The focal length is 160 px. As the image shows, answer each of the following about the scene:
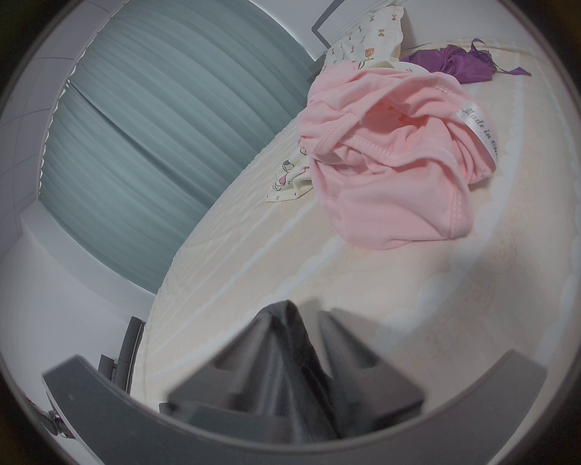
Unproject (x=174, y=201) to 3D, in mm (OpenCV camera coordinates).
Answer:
(-1111, -307, 1285)

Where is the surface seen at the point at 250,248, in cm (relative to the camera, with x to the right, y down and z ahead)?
(-6.1, 2.3, 23.6)

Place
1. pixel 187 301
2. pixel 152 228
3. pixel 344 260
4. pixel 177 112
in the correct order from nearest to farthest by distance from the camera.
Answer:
1. pixel 344 260
2. pixel 187 301
3. pixel 177 112
4. pixel 152 228

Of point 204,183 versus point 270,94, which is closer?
point 270,94

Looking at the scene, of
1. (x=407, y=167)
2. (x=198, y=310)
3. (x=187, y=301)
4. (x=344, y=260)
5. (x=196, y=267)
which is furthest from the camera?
(x=196, y=267)

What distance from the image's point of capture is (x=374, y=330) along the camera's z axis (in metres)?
0.074

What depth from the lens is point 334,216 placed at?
129mm

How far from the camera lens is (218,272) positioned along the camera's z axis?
272 mm

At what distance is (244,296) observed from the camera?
0.177m

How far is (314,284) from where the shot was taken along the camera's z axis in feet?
0.400

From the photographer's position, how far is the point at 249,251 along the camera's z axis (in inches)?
9.10

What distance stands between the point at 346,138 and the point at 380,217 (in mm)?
67

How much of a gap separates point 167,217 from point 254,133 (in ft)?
3.917

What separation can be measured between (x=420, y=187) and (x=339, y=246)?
0.244ft

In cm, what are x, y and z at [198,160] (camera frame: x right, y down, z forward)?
(-79.6, -62.7, 116.6)

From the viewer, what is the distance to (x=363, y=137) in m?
0.101

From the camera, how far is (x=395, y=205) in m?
0.086

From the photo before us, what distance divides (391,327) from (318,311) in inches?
2.02

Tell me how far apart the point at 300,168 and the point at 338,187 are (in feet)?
0.257

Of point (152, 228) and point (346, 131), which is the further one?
point (152, 228)

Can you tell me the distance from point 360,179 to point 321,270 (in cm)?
8.1

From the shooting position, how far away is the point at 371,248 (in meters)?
0.103
